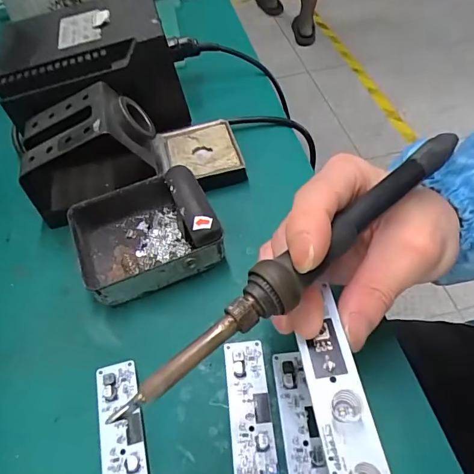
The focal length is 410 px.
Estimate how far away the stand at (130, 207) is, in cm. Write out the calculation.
Edges: (87, 87), (188, 277)
Real size ≈ 15.5 cm
Size in the image = √((188 − 87)² + (277 − 87)²) = 215 px
Distance = focal length × real size ÷ size in the image = 410 × 15.5 ÷ 215 = 29.6 cm
